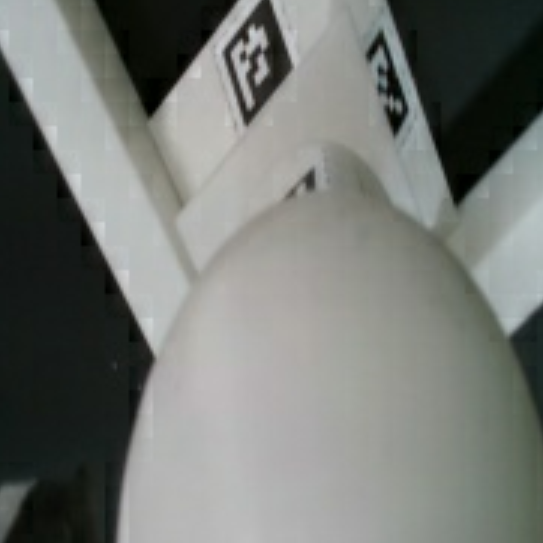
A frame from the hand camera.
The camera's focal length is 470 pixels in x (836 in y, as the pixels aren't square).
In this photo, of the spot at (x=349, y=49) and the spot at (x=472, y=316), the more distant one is the spot at (x=349, y=49).
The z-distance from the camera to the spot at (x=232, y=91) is 0.17 m.
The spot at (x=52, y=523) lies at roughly 0.07 m from the camera.
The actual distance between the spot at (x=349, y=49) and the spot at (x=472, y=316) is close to 0.07 m.
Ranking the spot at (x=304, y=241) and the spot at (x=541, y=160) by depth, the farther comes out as the spot at (x=541, y=160).
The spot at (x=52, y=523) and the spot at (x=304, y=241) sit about 0.05 m from each other.
